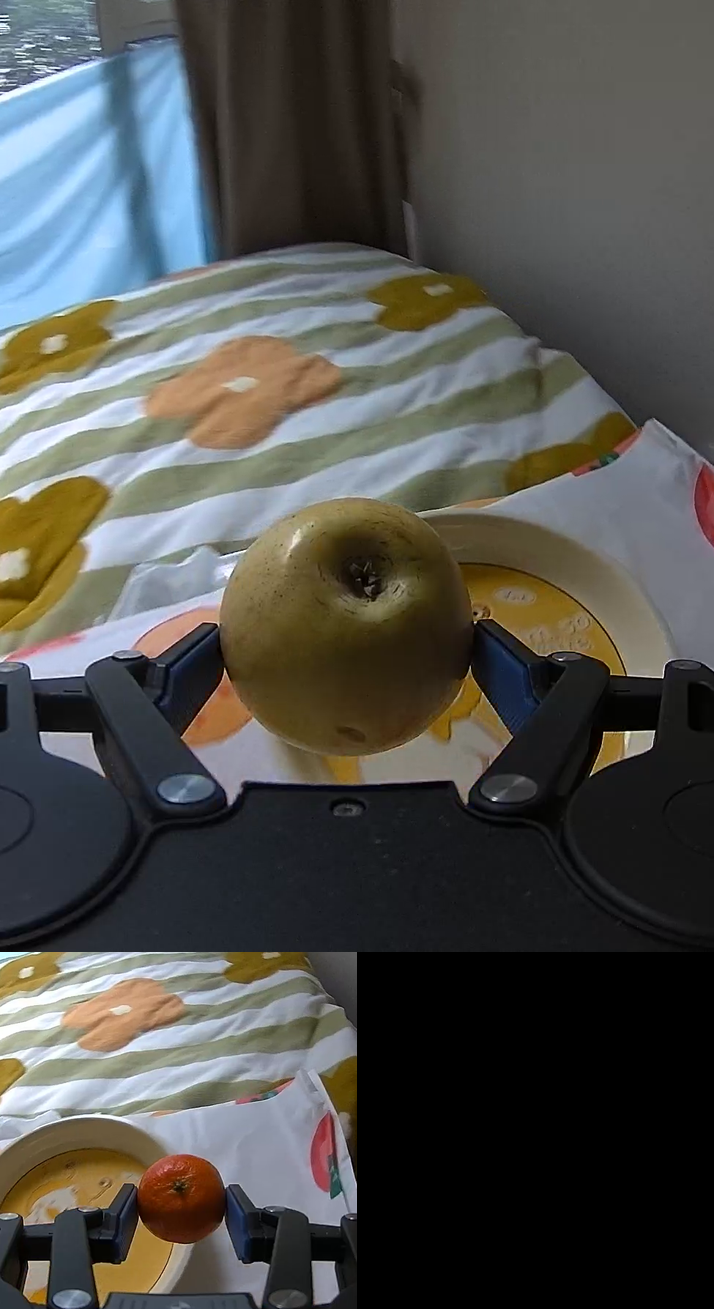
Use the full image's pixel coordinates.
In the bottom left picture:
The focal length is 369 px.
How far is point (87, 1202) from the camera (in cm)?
29.7
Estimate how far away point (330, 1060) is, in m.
0.603
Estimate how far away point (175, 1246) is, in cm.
25.3
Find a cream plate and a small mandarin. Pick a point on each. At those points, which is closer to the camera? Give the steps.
Cream plate: at (95, 1126), depth: about 32.4 cm
Small mandarin: at (181, 1198), depth: about 12.3 cm
Comparison: 12.3 < 32.4
Answer: small mandarin
